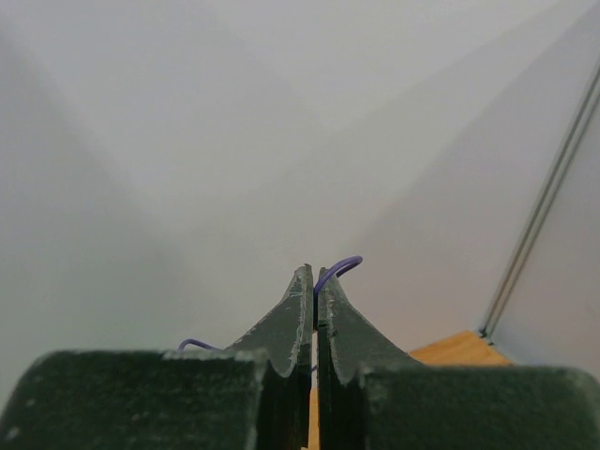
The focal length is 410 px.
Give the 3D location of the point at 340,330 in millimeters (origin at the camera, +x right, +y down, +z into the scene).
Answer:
(9, 23, 88)

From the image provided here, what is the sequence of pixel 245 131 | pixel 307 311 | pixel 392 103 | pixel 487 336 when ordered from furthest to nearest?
pixel 487 336, pixel 392 103, pixel 245 131, pixel 307 311

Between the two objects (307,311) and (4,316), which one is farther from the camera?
(4,316)

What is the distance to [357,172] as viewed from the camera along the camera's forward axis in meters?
0.644

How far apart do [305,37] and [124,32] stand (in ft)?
0.684

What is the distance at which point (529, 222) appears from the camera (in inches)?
38.86

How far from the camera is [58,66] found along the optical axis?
1.296ft

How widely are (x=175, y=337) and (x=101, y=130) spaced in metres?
0.317

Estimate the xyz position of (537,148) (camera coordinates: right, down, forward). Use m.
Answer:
(0.529, -0.170, 0.872)

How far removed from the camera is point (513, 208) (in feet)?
3.065

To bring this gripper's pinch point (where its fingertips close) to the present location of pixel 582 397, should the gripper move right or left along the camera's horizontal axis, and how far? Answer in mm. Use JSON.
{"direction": "right", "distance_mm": 17}

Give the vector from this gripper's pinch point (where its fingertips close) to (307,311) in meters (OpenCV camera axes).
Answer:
(-0.004, 0.003, -0.047)

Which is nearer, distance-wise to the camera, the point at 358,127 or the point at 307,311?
the point at 307,311

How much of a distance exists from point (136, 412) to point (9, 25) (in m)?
0.453

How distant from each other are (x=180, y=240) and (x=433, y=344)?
755 millimetres

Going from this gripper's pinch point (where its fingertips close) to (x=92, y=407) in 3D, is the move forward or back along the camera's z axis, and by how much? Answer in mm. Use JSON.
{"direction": "back", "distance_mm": 117}

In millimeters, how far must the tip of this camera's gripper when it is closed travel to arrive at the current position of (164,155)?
385

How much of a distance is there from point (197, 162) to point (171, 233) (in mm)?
100

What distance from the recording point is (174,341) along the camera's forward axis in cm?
61.0

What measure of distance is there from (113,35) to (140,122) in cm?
8.8

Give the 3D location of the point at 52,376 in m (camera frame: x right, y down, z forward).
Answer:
(-0.020, 0.013, 0.034)

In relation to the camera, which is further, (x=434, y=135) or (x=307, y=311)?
(x=434, y=135)

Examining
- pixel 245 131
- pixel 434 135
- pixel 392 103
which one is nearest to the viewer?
pixel 245 131

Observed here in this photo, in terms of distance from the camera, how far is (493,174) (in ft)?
2.727

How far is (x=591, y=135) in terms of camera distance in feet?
2.863

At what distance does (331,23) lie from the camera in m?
0.513

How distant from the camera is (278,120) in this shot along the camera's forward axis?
53.6cm
